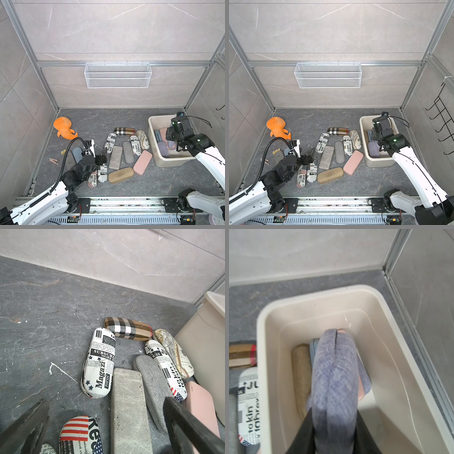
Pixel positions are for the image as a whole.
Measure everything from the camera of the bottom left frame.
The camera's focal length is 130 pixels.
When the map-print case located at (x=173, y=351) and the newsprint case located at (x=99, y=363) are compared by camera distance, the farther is the map-print case.
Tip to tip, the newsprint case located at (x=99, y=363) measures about 15.9 centimetres.
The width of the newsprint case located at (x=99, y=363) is 6.3 centimetres.
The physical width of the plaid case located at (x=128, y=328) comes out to 5.8 centimetres.
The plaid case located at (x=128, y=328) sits 36.1 centimetres from the camera.
